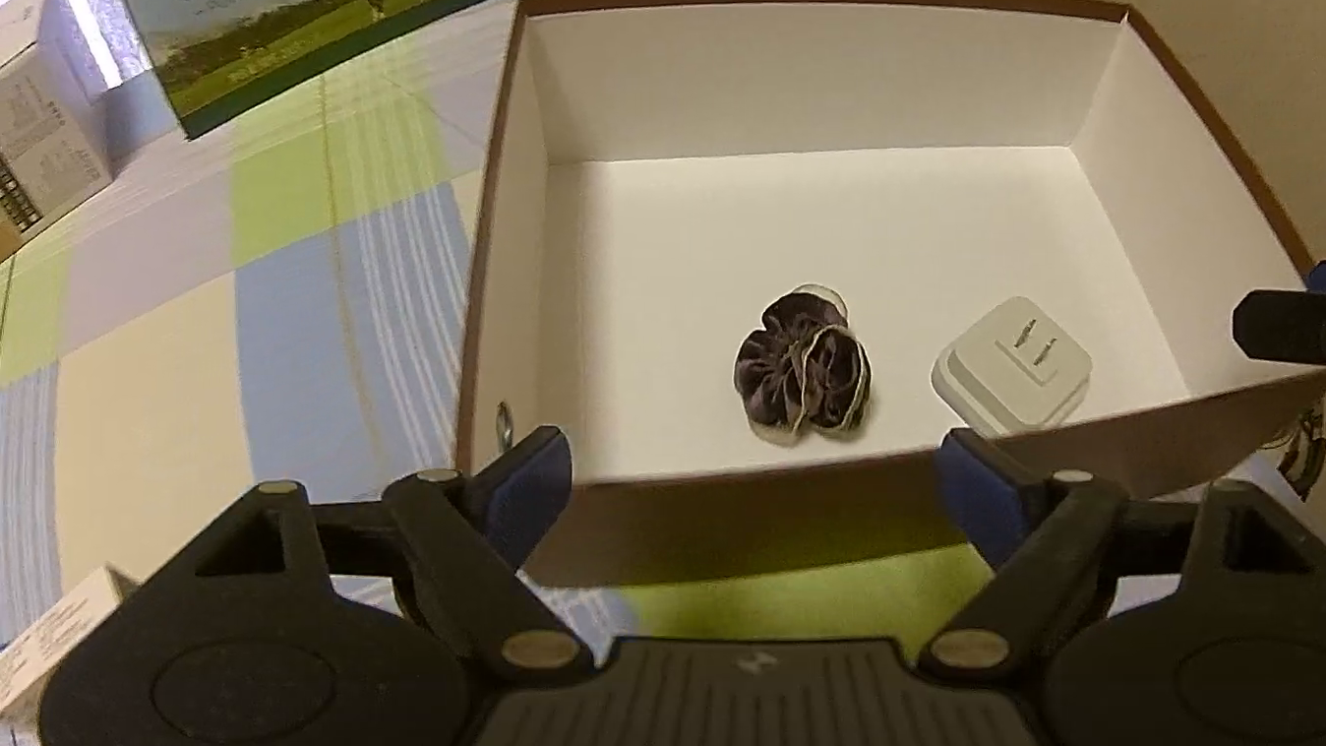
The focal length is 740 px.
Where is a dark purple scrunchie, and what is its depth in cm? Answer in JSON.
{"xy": [801, 374], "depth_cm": 31.6}
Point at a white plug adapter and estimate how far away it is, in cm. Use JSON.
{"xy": [1012, 374], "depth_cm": 32.3}
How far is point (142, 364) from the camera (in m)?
0.306
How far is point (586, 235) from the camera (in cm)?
38.8
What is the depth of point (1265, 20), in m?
0.633
